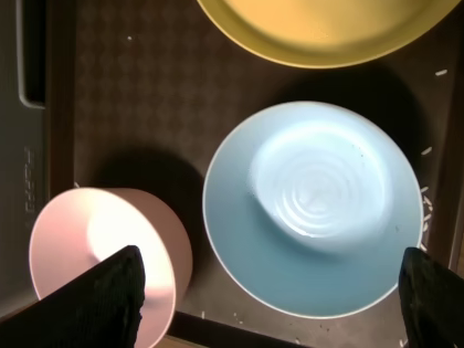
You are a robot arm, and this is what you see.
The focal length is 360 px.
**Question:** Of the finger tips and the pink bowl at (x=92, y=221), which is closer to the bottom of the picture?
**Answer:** The finger tips are closer to the bottom edge than the pink bowl at (x=92, y=221).

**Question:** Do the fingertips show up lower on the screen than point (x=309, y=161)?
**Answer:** Yes.

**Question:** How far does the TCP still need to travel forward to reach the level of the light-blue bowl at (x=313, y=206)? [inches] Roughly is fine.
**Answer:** 5 in forward.

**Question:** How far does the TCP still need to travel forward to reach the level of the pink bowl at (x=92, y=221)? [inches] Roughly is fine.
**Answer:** 6 in forward.

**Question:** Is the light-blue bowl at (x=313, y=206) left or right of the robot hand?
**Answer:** Right, as far as I can tell.

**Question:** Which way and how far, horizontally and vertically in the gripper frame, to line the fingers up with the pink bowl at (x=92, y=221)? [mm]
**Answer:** The sideways and vertical offset from the gripper's axis to the pink bowl at (x=92, y=221) is 143 mm left and 103 mm down.

